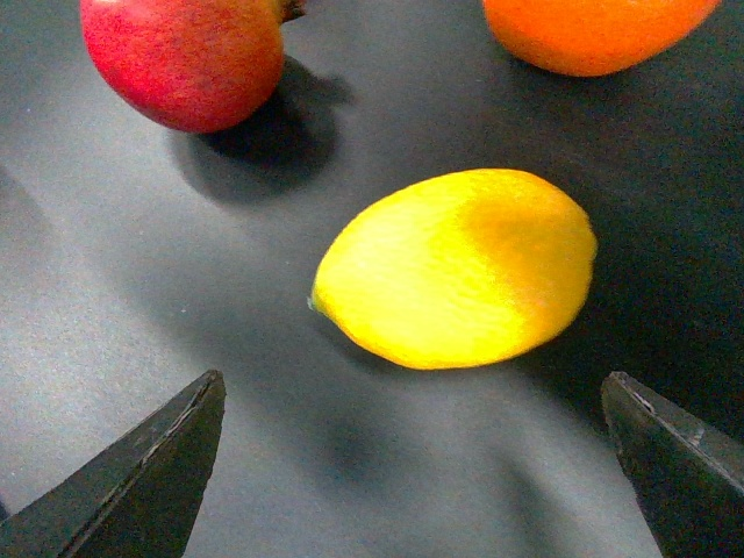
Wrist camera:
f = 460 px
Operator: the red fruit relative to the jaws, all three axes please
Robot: 7.4 centimeters left / 5.8 centimeters up / 10.4 centimeters forward
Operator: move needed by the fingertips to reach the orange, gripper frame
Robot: 6.8 centimeters right / 6.6 centimeters up / 10.3 centimeters forward
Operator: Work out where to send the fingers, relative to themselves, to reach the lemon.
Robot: 1.3 centimeters right / 1.4 centimeters up / 3.0 centimeters forward
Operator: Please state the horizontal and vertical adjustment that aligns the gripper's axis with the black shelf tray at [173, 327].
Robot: 8.9 centimeters left / 3.9 centimeters down
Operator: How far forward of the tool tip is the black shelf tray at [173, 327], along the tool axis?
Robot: Approx. 7.8 centimeters
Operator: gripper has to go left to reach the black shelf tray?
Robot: Yes
